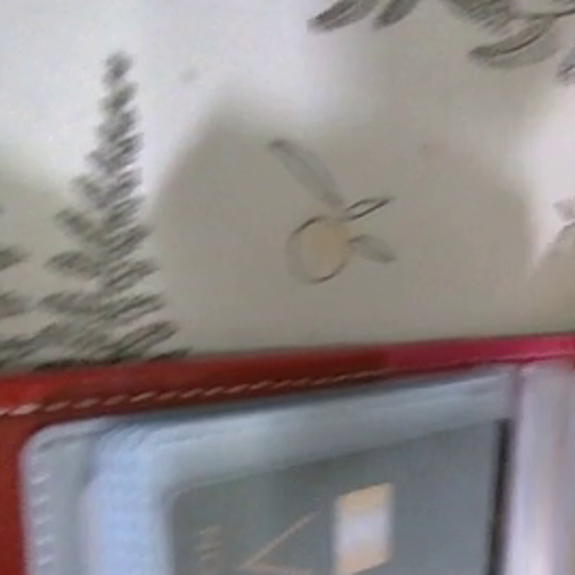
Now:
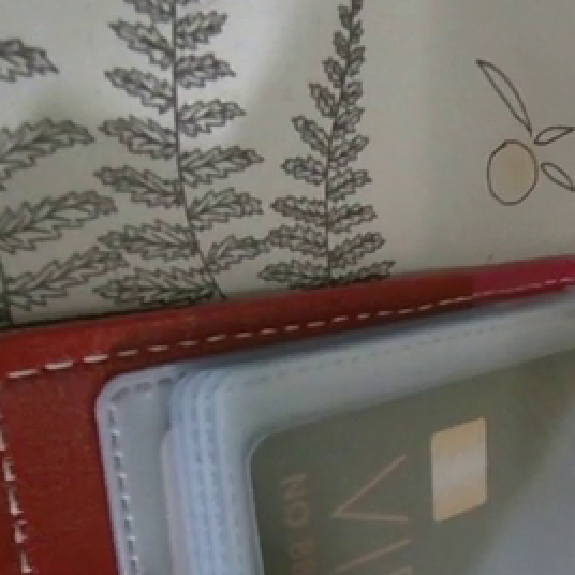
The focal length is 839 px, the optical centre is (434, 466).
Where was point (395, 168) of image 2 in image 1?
[183, 255]
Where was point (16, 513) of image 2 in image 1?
moved
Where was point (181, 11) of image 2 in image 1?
out of view
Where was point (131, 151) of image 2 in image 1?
out of view
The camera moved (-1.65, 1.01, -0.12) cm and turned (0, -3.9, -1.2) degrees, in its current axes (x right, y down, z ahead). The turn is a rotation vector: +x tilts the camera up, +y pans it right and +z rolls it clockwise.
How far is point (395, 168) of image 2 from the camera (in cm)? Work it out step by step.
In image 1: (183, 255)
Lens distortion: small
With the camera's turn undone = (183, 255) rotated by (0, 3.9, 1.2) degrees = (248, 254)
Parallax in x = 248 - 395 = -147 px
Pixels from centre = 248 - 434 = -186 px
Depth = (focal length * move right - pixels from centre * move ahead) / parallax = (839 * (-1.65) - (-186) * (-0.12)) / (-147) = (-1384.35 - 22.32) / (-147) = -1406.67 / (-147) = 9.6 cm
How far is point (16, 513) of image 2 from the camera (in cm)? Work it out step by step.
In image 1: it moved, so can't triangulate
Depth by eye ≈ 7.4 cm
